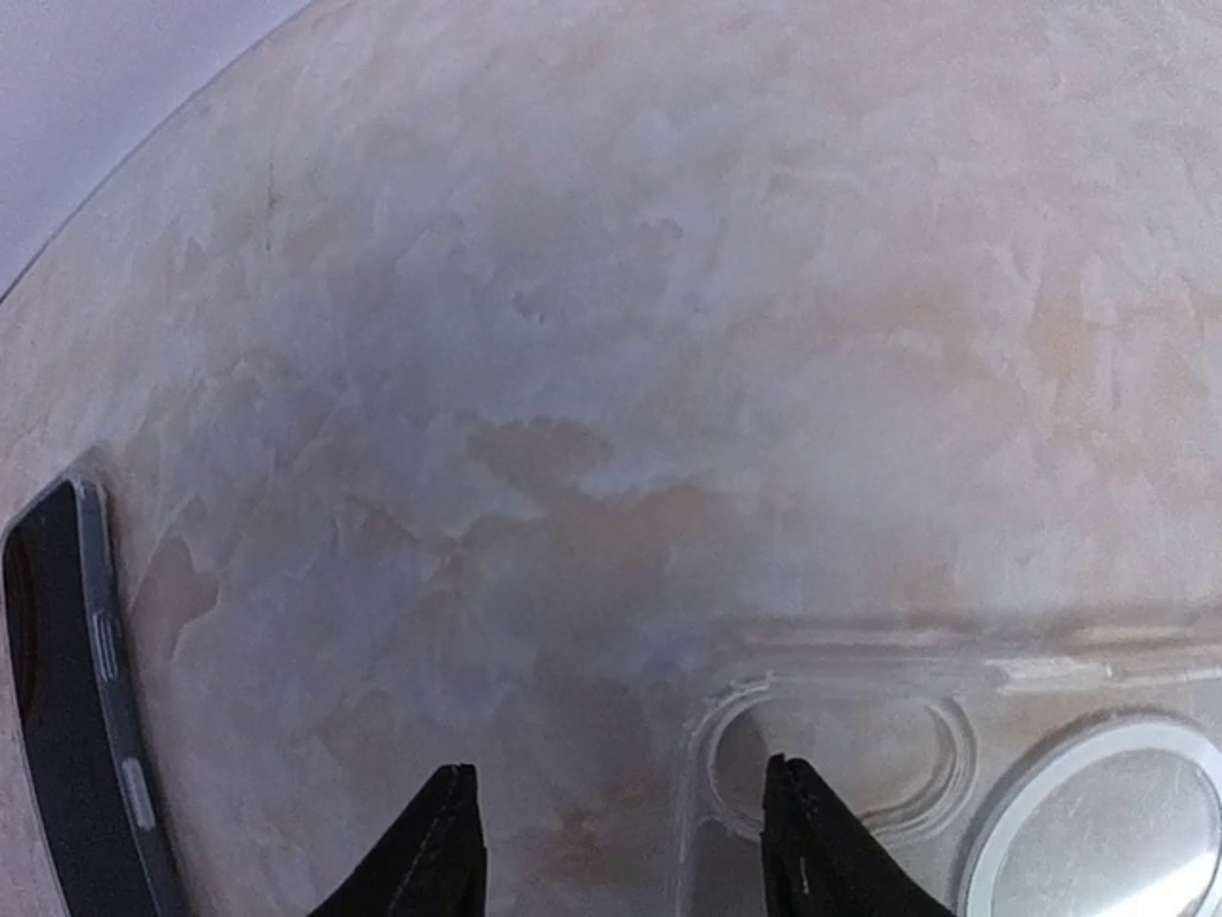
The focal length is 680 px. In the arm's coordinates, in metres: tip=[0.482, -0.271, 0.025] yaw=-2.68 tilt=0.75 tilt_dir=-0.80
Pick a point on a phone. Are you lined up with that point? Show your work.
Phone: pixel (90, 774)
Where the gripper would land, going straight down: (641, 776)
Offset right in the picture: about -0.158 m
Offset up in the picture: about -0.023 m
Picture right, in the arm's axes = (cos(yaw), sin(yaw)) = (cos(-2.68), sin(-2.68)) = (-0.895, -0.445)
Picture up, in the arm's axes = (-sin(yaw), cos(yaw)) = (0.445, -0.895)
Move = offset right * picture right + offset up * picture up = -0.158 * (-0.895, -0.445) + (-0.023) * (0.445, -0.895) = (0.131, 0.091) m
New position = tip + move = (0.482, -0.271) + (0.131, 0.091) = (0.613, -0.180) m
Distance to move = sqrt(0.131^2 + 0.091^2) = 0.160 m
Lined up (within 0.02 m)? 0.160 >= 0.02, so no
